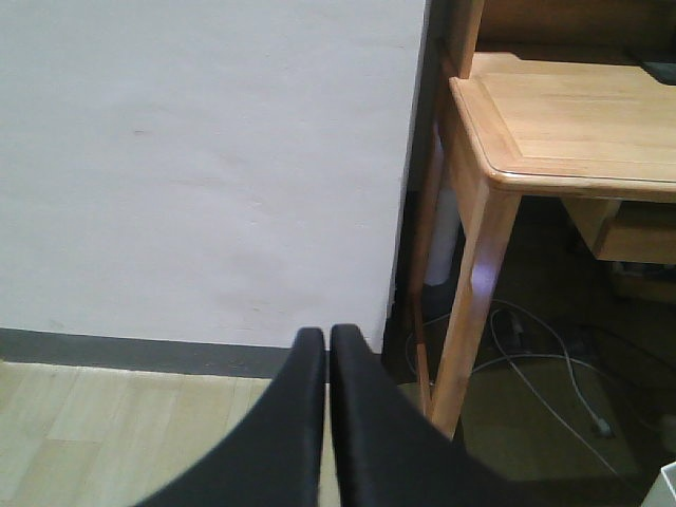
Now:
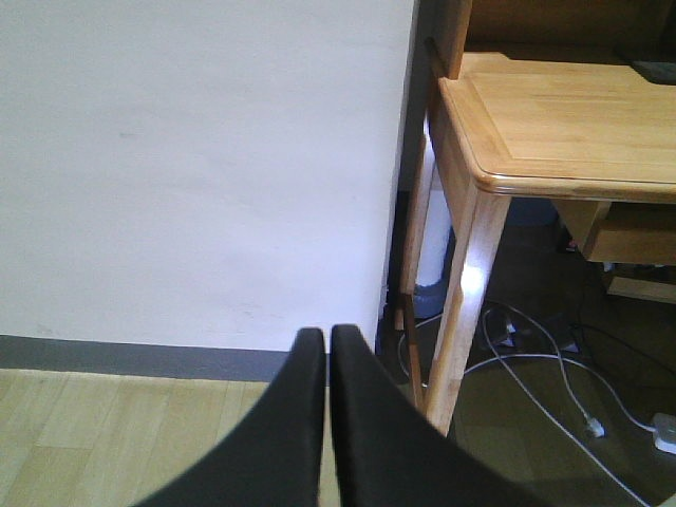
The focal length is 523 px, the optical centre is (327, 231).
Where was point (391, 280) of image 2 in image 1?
[399, 279]
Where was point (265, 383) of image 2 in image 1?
[270, 381]
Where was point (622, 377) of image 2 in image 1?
[630, 378]
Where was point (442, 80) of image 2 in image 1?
[452, 80]
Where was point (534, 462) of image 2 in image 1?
[541, 461]
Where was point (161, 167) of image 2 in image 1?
[173, 164]
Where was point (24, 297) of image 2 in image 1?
[37, 292]
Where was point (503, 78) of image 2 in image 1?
[513, 78]
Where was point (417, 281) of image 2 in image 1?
[426, 280]
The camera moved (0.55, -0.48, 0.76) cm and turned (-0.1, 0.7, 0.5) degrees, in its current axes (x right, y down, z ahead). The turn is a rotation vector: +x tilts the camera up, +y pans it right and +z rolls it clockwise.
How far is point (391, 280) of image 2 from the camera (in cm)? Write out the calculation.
Match in image 1: (399, 279)
Lens distortion: small
Without the rotation = (399, 279) rotated by (0.1, -0.7, -0.5) degrees = (393, 277)
Shift in y = 277 - 280 = -3 px, too small to triangulate
Estimated depth ≈ 133.3 cm
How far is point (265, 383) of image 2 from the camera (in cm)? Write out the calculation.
Match in image 1: (270, 381)
Lens distortion: small
Without the rotation = (270, 381) rotated by (0.1, -0.7, -0.5) degrees = (265, 381)
Shift in y = 381 - 383 = -2 px, too small to triangulate
Estimated depth ≈ 122.1 cm
